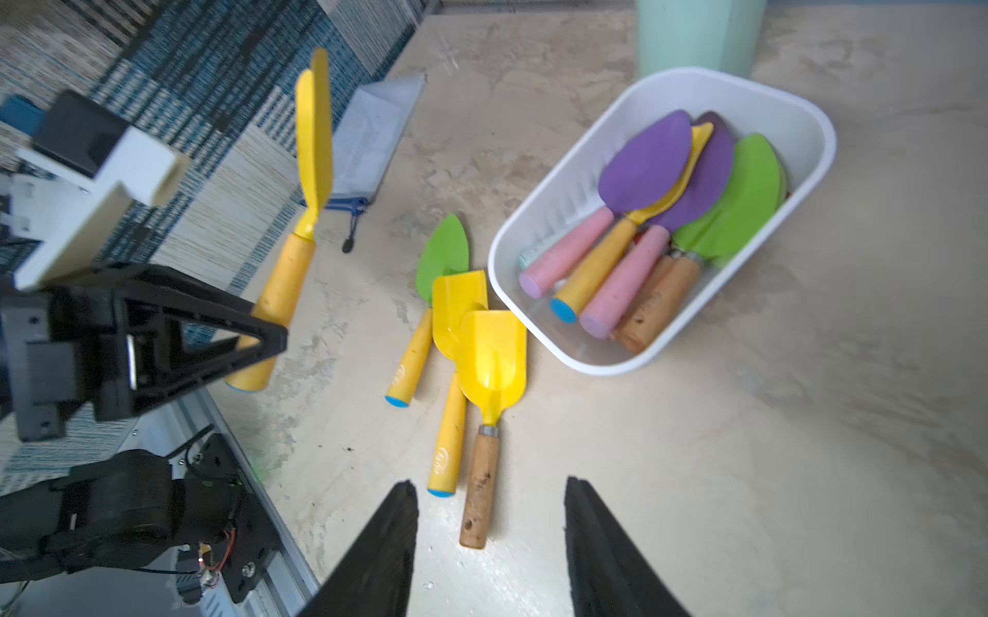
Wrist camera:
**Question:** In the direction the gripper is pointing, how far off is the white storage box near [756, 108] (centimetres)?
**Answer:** ~25 cm

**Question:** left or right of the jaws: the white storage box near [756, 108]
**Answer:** Right

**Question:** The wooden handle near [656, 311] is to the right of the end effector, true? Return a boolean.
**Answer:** True

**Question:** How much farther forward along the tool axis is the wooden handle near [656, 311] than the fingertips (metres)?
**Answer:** ~0.16 m

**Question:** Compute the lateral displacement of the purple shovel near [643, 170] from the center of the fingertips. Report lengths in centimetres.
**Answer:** Right: 14 cm

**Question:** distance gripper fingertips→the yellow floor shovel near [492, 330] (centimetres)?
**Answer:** ~25 cm

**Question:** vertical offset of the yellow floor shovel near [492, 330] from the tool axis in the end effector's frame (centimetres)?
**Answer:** Down: 8 cm

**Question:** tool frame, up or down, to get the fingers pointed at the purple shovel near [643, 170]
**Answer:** Up

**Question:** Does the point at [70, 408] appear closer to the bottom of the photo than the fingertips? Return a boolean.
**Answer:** False

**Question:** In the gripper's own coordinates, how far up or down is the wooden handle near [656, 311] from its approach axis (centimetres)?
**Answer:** Down: 3 cm

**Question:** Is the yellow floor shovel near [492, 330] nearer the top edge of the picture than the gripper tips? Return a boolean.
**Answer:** True

